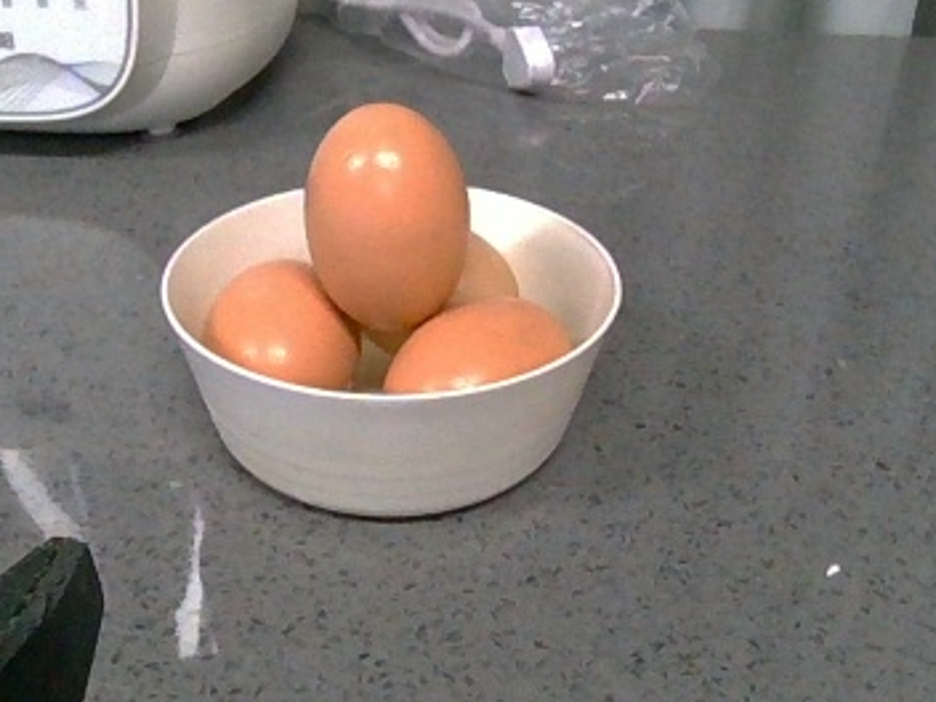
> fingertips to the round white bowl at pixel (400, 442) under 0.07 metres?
No.
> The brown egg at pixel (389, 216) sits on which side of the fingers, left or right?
Left.
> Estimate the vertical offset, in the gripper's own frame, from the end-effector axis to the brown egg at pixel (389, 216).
33 millimetres down.
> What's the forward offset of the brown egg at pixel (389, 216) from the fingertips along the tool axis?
159 millimetres.
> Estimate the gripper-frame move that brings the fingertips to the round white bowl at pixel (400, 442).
14 millimetres left / 72 millimetres down / 121 millimetres forward.
